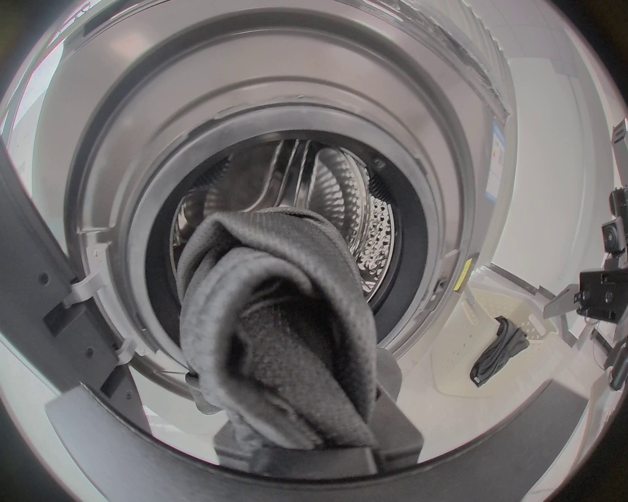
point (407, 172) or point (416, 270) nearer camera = point (407, 172)
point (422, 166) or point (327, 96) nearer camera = point (327, 96)
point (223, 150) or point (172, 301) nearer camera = point (223, 150)
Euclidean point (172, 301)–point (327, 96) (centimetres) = 23
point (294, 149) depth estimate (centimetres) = 35
